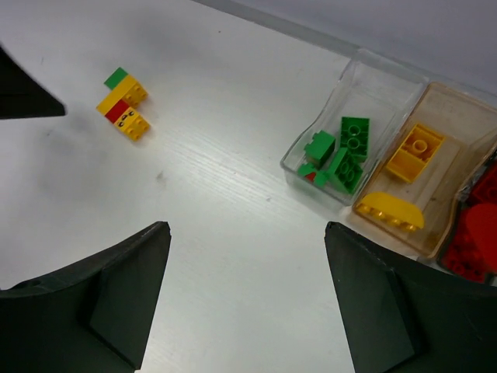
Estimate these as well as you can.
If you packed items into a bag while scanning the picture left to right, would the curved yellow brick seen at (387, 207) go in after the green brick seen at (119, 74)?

yes

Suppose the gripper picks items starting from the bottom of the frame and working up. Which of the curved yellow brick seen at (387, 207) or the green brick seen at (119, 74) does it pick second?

the green brick

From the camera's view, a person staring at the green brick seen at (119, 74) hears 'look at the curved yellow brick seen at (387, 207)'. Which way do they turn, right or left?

right

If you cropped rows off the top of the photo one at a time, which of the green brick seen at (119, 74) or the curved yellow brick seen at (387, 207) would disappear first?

the green brick

